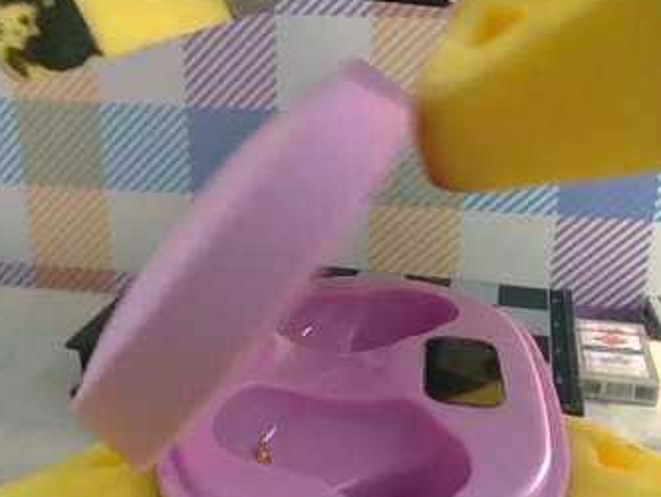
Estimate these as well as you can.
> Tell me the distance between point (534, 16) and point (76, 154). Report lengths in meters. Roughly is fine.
0.74 meters
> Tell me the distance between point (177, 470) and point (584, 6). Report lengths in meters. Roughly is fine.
0.06 meters
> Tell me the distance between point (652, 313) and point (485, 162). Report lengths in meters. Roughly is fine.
0.68 meters
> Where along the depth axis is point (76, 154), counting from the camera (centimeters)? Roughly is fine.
77 centimeters
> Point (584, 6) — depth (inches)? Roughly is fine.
3 inches
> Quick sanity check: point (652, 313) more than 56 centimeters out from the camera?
yes
